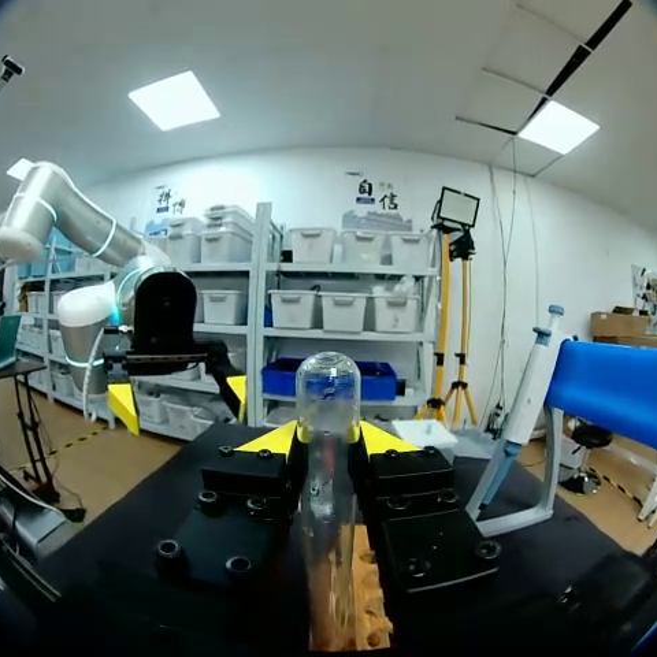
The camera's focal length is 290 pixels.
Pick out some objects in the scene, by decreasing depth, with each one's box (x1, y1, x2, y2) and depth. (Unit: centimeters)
1. white storage bin: [200, 349, 248, 385]; 193.9 cm
2. white storage bin: [136, 393, 167, 424]; 191.5 cm
3. white storage bin: [200, 290, 246, 326]; 188.4 cm
4. white plastic container: [166, 218, 204, 267]; 186.6 cm
5. white storage bin: [200, 227, 252, 264]; 184.2 cm
6. white storage bin: [205, 205, 255, 238]; 183.8 cm
7. white storage bin: [163, 400, 197, 439]; 182.9 cm
8. yellow tripod: [443, 256, 478, 430]; 182.5 cm
9. white plastic container: [342, 230, 386, 266]; 181.8 cm
10. white storage bin: [290, 227, 337, 263]; 179.1 cm
11. white storage bin: [390, 233, 431, 268]; 178.5 cm
12. blue plastic bin: [261, 359, 397, 401]; 177.6 cm
13. white storage bin: [270, 290, 318, 328]; 177.0 cm
14. white storage bin: [372, 294, 419, 333]; 173.1 cm
15. white storage bin: [320, 293, 368, 333]; 172.5 cm

